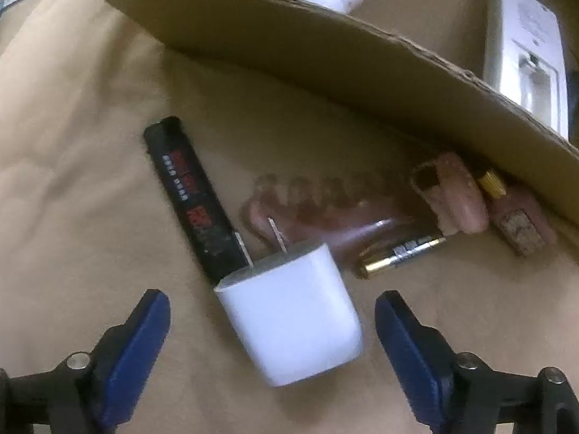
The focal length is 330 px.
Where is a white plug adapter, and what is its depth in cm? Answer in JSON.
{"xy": [295, 315], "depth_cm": 10.1}
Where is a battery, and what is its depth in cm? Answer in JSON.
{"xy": [404, 256], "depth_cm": 13.4}
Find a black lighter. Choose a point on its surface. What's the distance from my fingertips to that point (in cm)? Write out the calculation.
Where the fingertips would meet: pixel (276, 300), depth ≈ 12.9 cm
Black lighter: pixel (193, 195), depth ≈ 13.8 cm
Ahead = object depth - fingertip depth = 13.8 - 12.9 = 0.9 cm
Right of the fingertips ≈ -3.5 cm
Down from the fingertips ≈ -4.3 cm
Straight-line distance = sqrt(ahead^2 + right^2 + down^2) = sqrt(0.9^2 + (-3.5)^2 + (-4.3)^2) = 5.6 cm
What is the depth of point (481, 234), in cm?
13.5
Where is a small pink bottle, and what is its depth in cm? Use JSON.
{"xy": [514, 219], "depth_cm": 12.3}
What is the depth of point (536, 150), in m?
0.075
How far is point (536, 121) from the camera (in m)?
0.060
